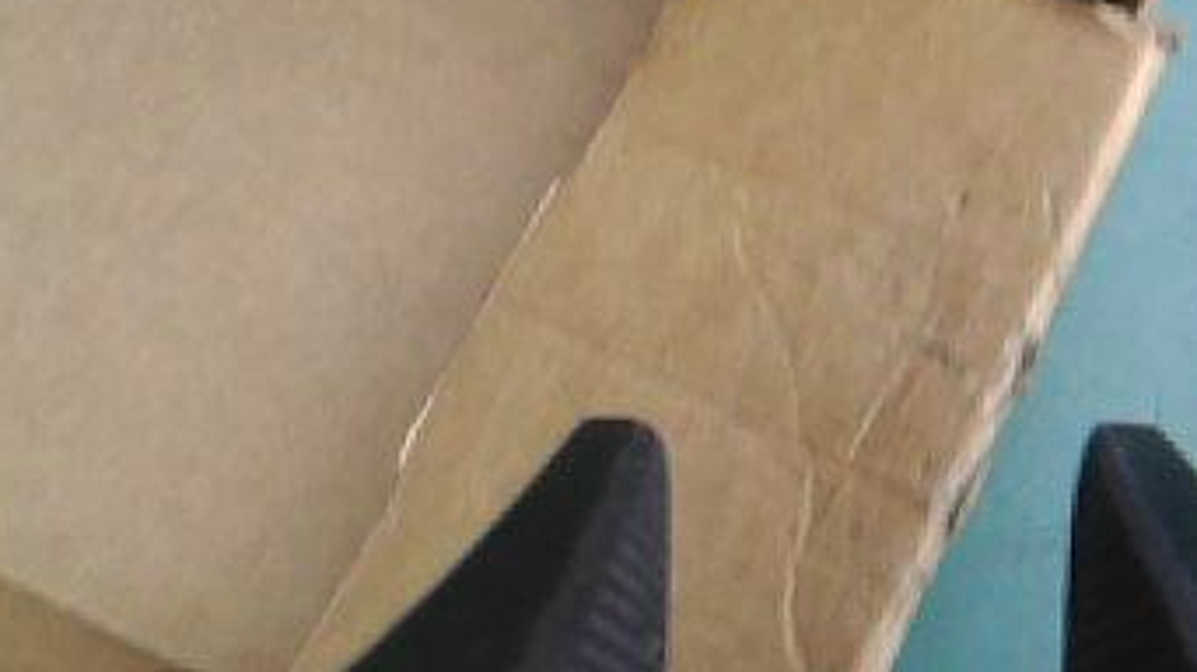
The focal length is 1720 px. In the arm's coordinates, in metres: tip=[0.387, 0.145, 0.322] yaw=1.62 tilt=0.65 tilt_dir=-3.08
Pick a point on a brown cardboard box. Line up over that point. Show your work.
Brown cardboard box: pixel (320, 64)
Spot straight below the gripper: (860, 570)
Gap right in the image ≈ -0.113 m
Gap up in the image ≈ 0.100 m
Image right, in the arm's axes = (cos(yaw), sin(yaw)) = (cos(1.62), sin(1.62)) = (-0.049, 0.999)
Image up, in the arm's axes = (-sin(yaw), cos(yaw)) = (-0.999, -0.049)
Move = gap right × image right + gap up × image up = -0.113 × (-0.049, 0.999) + 0.100 × (-0.999, -0.049) = (-0.094, -0.118) m
Target = tip + move = (0.387, 0.145) + (-0.094, -0.118) = (0.293, 0.027) m
Distance to move = √((-0.094)² + (-0.118)²) = 0.151 m
Lined up already (within 0.02 m)? 0.151 ≥ 0.02, so no
